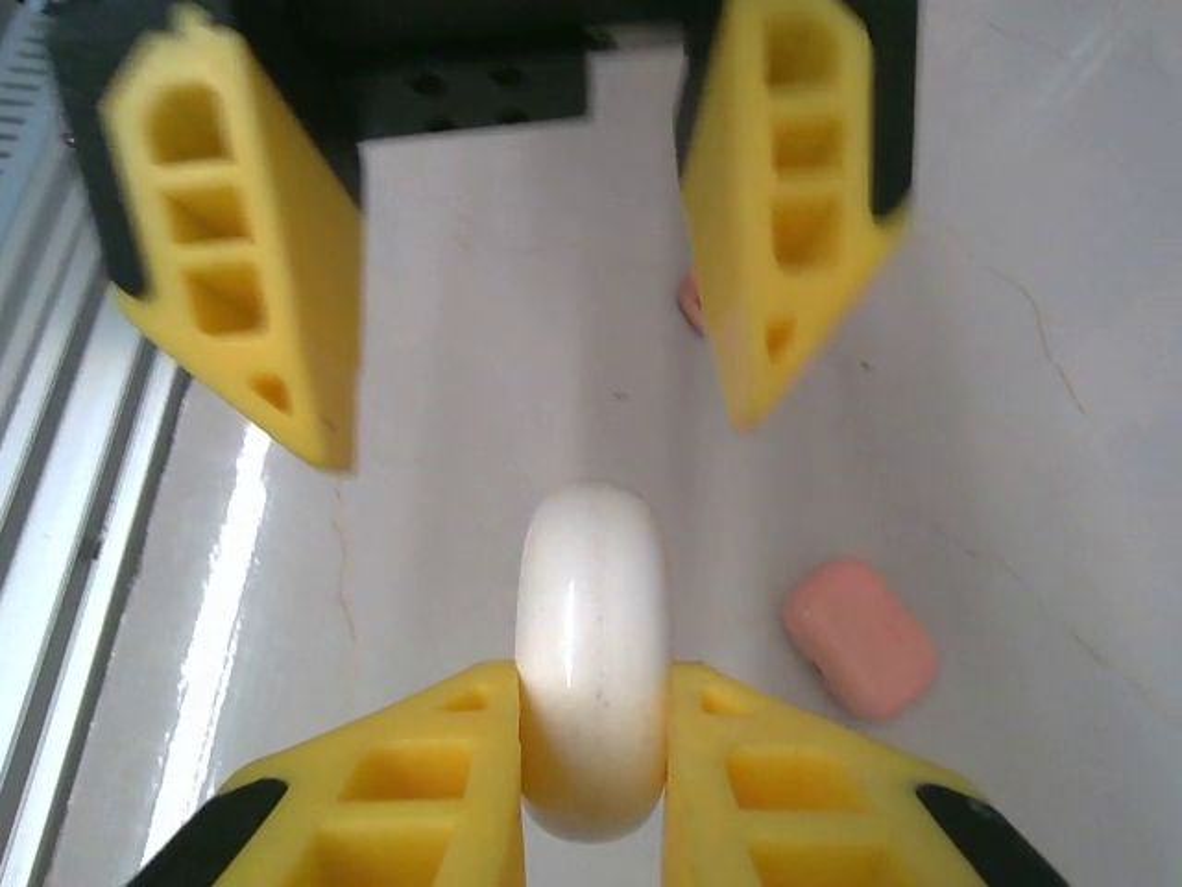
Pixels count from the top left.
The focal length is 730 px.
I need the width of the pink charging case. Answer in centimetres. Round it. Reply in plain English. The pink charging case is approximately 6 centimeters in width.
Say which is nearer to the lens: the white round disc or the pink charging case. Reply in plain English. Depth-wise, of the white round disc and the pink charging case, the nearer is the white round disc.
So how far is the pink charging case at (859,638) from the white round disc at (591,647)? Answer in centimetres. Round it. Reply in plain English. The real-world distance between the pink charging case and the white round disc is approximately 23 centimeters.
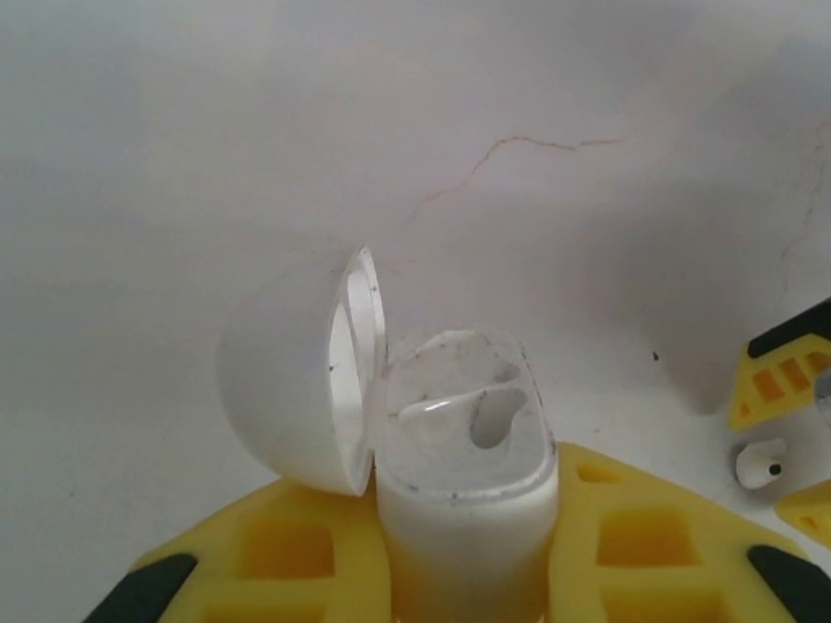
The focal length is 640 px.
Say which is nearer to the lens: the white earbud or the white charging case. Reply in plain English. Depth-wise, of the white earbud and the white charging case, the nearer is the white charging case.
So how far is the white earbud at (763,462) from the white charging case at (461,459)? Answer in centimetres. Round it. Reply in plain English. The real-world distance between the white earbud and the white charging case is approximately 22 centimeters.
